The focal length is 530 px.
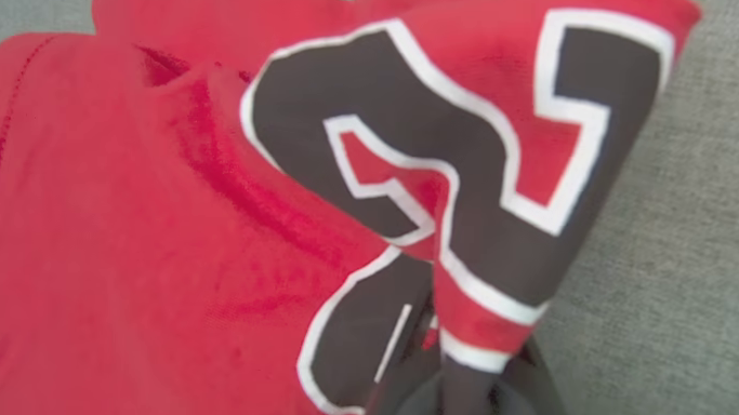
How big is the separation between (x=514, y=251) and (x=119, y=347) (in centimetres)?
12.3

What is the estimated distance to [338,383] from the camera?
0.319 feet

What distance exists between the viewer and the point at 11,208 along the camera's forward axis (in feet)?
0.564

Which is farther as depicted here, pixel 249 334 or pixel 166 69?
pixel 166 69

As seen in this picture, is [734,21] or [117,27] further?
[117,27]

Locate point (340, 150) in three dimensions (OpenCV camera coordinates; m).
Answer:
(-0.004, -0.009, 0.085)

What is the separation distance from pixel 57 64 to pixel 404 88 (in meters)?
0.136

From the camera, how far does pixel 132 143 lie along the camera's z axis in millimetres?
151

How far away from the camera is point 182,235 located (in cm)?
14.1

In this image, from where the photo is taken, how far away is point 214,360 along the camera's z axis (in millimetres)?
132

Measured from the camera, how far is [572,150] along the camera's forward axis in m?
0.057

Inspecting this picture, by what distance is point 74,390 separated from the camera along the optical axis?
0.506ft

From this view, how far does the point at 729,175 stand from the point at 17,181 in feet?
0.622

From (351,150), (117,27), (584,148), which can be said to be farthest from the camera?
(117,27)

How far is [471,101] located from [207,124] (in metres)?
0.095

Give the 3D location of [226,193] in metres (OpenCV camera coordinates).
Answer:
(-0.035, -0.003, 0.137)

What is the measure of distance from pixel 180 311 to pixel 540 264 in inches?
4.15

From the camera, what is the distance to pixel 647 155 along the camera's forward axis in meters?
0.106

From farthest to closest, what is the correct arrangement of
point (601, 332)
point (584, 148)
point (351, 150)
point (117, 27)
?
point (117, 27) > point (601, 332) > point (351, 150) > point (584, 148)

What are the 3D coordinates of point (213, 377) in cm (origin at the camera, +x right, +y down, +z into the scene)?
(-3.7, 4.1, 13.1)

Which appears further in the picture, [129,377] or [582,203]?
[129,377]

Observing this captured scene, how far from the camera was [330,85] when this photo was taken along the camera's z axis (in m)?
0.082
